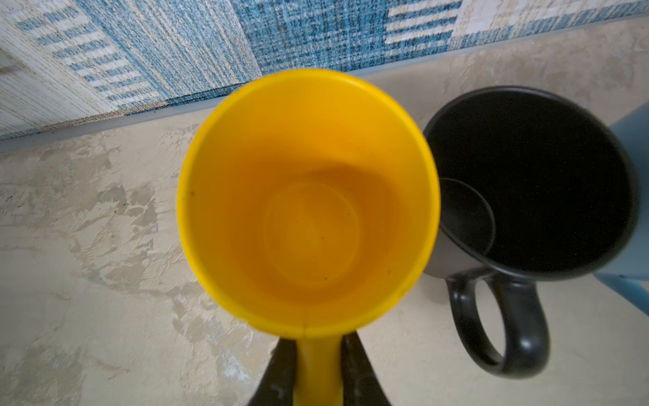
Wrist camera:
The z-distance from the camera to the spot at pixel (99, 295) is 22 cm.
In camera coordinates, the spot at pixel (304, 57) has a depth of 26 cm.
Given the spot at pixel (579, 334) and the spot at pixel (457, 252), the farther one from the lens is the spot at pixel (579, 334).
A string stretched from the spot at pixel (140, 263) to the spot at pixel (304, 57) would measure 26 cm.
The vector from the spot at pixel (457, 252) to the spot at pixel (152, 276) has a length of 25 cm.
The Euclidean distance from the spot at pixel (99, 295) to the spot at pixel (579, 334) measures 39 cm.
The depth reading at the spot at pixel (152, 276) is 21 cm.
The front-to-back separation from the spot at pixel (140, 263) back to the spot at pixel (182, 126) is 4 cm.
